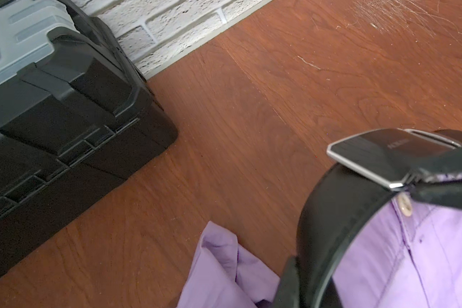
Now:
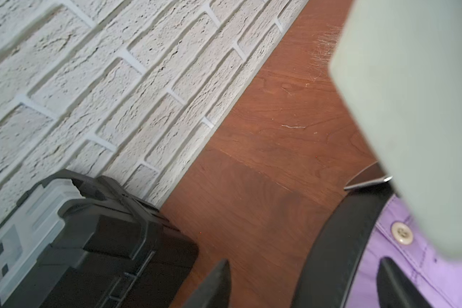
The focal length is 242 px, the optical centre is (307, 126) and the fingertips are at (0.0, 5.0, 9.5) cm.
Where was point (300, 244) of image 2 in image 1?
[276, 172]
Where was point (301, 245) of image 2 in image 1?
[276, 173]
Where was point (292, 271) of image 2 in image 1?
[261, 191]
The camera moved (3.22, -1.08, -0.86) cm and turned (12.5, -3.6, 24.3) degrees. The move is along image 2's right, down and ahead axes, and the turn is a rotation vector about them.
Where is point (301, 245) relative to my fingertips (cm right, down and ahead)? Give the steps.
Same point in image 1: (276, 173)
Lens distortion: small
With the camera's turn undone = (276, 173) rotated by (-12.5, 3.6, -24.3) degrees = (324, 236)
Parallax in x = 324 − 301 = 23 px
Pixels from centre = 324 − 307 = 17 px
Depth = (focal length × move right − pixels from centre × move ahead) ÷ parallax = (242 × 3.22 − 17 × (-0.86)) ÷ 23 = (779.24 − (-14.62)) ÷ 23 = 793.86 ÷ 23 = 34.5 cm
Right of the camera ≈ -0.9 cm
Down from the camera ≈ 15.9 cm
Offset = (right, down, depth) − fingertips = (-0.9, 15.9, 34.5) − (0.0, 5.0, 9.5) = (-0.9, 10.9, 25.0) cm
Between the fingers? no
